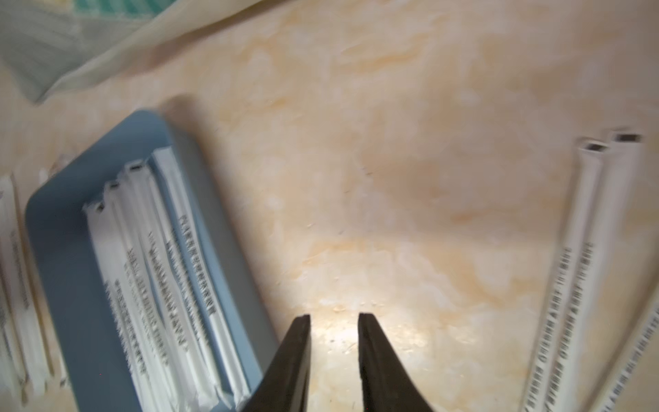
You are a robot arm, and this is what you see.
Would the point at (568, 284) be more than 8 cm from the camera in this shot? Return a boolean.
true

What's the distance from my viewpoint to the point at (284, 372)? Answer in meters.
0.067 m

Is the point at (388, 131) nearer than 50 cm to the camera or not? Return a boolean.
true

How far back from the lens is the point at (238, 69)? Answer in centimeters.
22.7 cm

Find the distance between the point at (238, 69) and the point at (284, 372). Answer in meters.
0.246 m

